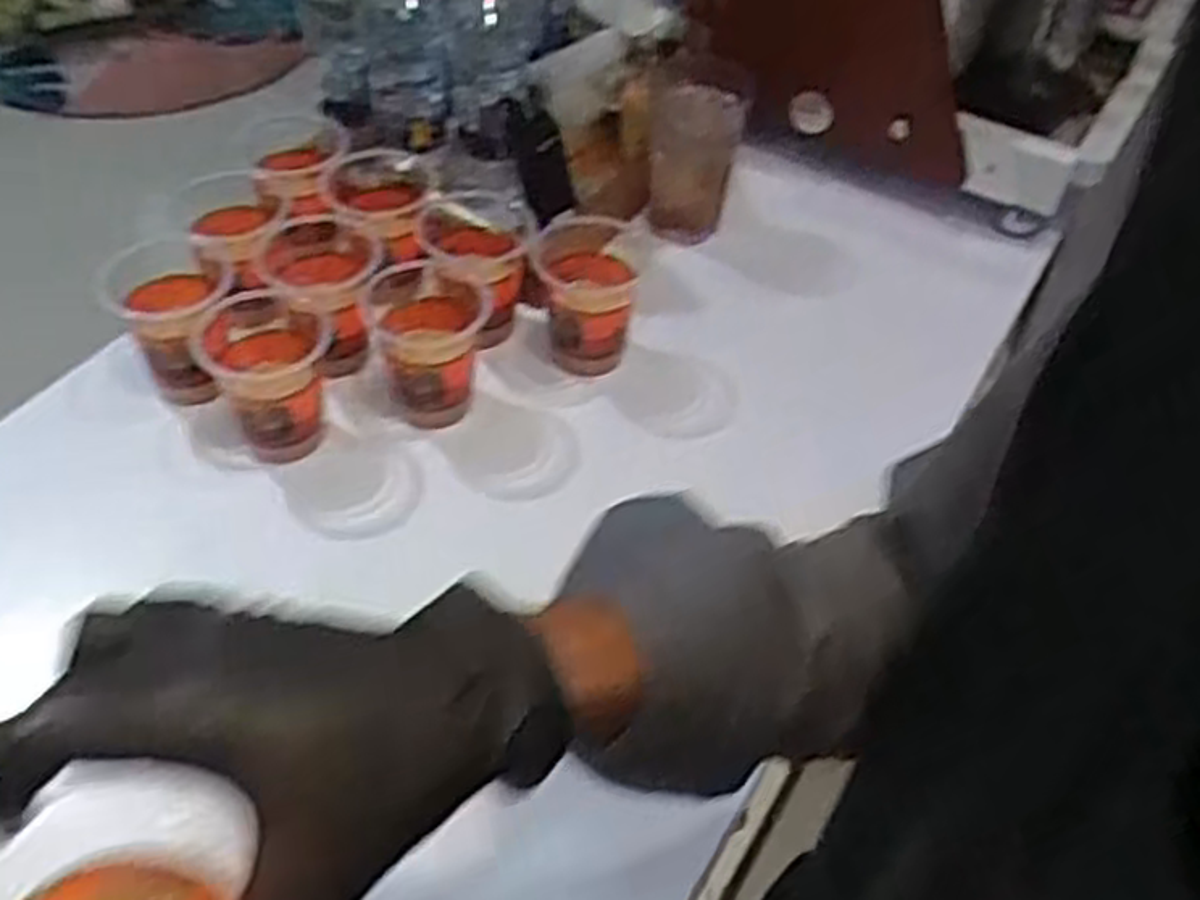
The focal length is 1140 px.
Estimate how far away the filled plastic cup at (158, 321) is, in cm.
81.5
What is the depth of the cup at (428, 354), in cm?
83.4
